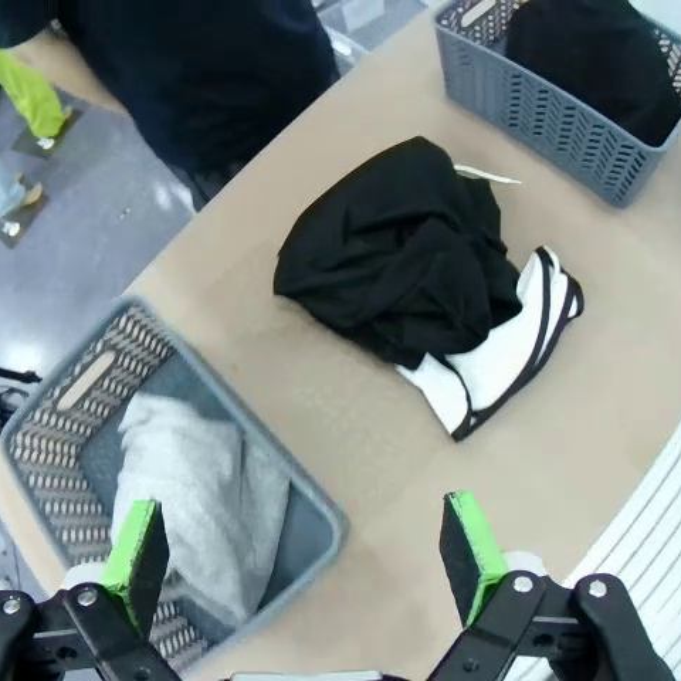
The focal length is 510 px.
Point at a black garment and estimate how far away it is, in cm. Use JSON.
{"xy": [395, 258], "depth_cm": 47.0}
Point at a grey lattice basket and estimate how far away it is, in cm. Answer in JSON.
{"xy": [586, 145], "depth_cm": 45.8}
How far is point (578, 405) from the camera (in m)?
0.454
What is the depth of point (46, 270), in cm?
189.2
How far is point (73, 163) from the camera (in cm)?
204.8
